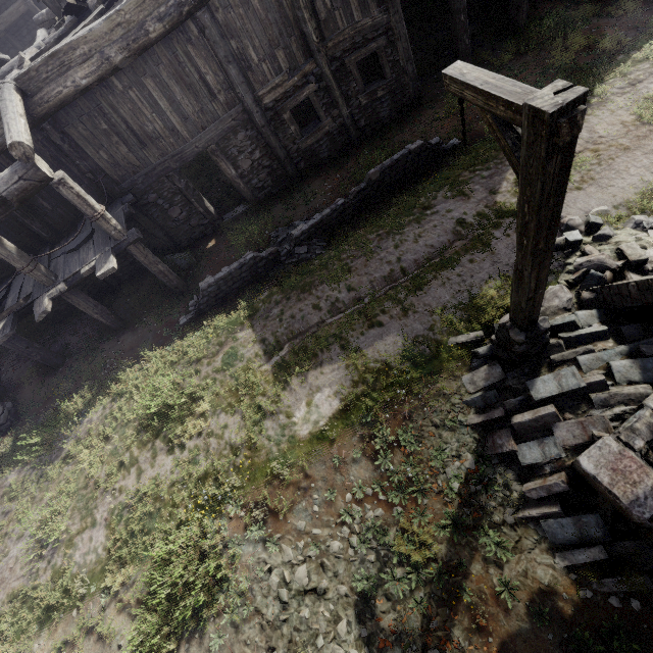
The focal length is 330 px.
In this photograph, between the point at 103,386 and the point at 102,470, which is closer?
the point at 102,470

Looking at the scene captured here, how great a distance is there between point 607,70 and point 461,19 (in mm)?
4484

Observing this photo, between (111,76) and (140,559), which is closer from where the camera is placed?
(140,559)

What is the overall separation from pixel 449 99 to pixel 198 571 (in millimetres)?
14482

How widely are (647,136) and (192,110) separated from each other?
37.6 ft

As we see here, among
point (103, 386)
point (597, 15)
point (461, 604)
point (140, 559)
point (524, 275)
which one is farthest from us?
point (597, 15)

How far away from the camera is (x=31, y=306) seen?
8969mm

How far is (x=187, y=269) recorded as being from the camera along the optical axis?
11.1 meters

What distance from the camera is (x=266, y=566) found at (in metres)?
5.73

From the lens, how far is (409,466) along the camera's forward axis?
582 cm

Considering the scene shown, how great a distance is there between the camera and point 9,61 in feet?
38.0

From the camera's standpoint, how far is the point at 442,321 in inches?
271

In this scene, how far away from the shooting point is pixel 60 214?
9.70m

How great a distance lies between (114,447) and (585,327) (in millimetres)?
10432

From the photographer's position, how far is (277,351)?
788 cm

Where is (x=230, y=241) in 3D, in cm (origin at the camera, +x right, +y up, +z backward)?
(-325, 287, -1102)

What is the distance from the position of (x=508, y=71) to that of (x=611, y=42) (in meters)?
2.63

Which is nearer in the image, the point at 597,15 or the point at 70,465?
the point at 70,465

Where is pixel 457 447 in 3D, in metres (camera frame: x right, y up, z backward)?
(2.31, -2.13, -5.76)

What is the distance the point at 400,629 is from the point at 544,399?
408 centimetres

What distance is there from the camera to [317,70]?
380 inches

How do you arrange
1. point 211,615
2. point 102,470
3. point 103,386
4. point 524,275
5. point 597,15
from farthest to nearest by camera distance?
1. point 597,15
2. point 103,386
3. point 102,470
4. point 211,615
5. point 524,275

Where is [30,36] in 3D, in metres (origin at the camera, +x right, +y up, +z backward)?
(-17.05, 16.70, -18.78)
